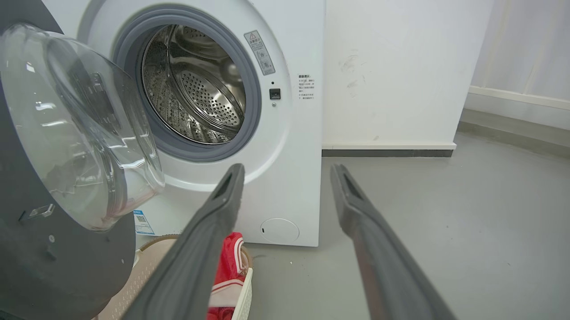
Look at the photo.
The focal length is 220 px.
Pixel (x=375, y=130) is at a depth of one thousand seventy-five millimetres.
Pixel (x=474, y=303) is at a depth of five hundred twenty-one millimetres.
Pixel (x=421, y=95) is at a depth of nine hundred seventy-five millimetres.
